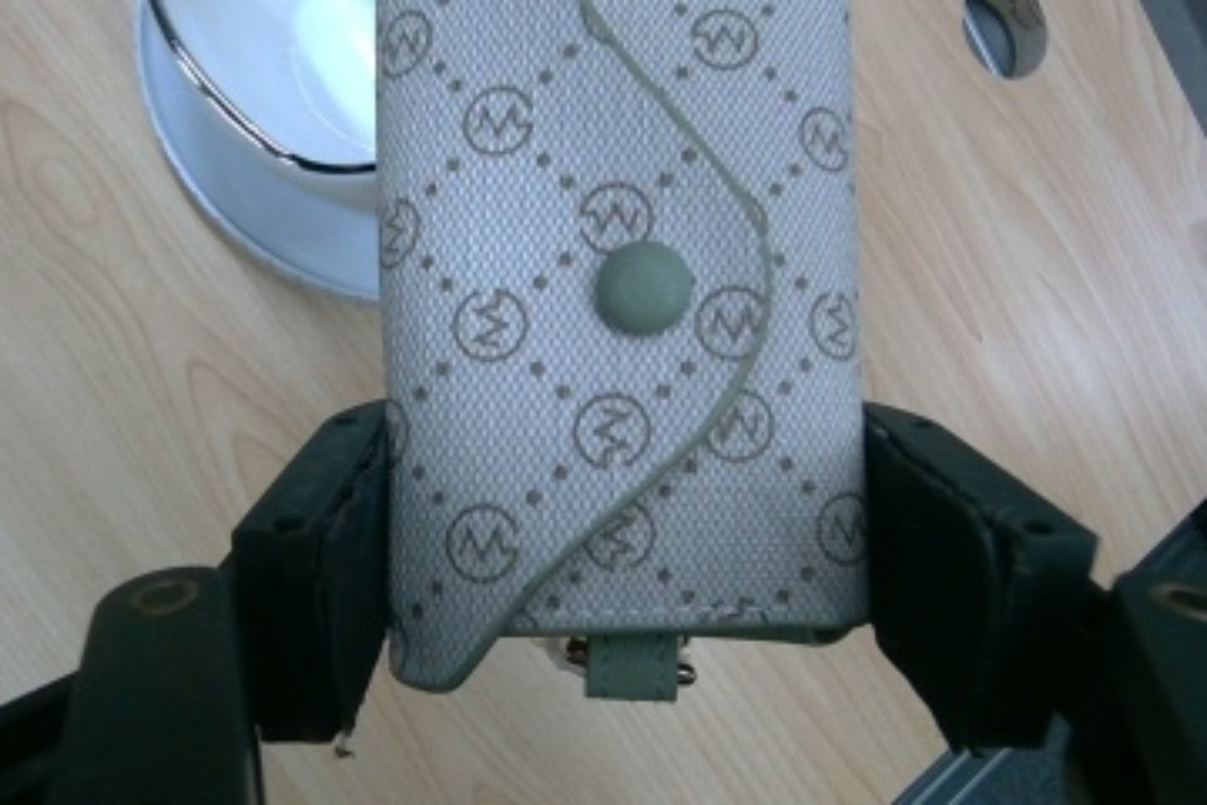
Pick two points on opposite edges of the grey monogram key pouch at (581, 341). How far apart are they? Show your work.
Real size ≈ 5.0 cm
Opposite edges: (387, 346), (856, 335)
Apparent size = √((856 - 387)² + (346 - 335)²) = 469 px
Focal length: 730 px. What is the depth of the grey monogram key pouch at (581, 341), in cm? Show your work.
Distance = focal length × real size / apparent size = 730 × 5.0 / 469 = 7.8 cm
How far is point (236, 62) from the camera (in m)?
0.194
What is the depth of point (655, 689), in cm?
7.9
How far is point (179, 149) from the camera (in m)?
0.228
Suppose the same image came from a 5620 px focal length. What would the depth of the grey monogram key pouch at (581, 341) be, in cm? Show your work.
Distance = focal length × real size / apparent size = 5620 × 5.0 / 469 = 59.9 cm
